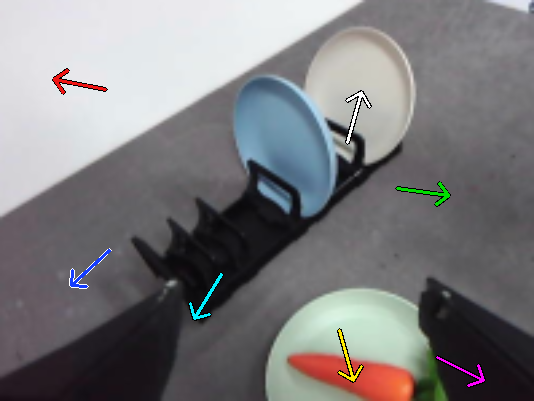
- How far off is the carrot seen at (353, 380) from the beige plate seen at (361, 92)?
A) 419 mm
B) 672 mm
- A
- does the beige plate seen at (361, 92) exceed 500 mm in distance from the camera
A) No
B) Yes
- B
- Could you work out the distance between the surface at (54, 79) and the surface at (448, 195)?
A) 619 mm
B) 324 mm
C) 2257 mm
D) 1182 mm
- A
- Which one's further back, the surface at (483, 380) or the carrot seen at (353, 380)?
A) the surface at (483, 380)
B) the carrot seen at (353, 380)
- B
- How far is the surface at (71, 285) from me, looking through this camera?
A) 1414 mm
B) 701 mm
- B
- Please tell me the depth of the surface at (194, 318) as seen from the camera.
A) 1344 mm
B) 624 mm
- B
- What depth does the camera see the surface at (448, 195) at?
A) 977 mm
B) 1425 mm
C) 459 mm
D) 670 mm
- D
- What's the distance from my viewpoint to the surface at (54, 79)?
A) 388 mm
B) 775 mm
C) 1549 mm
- B
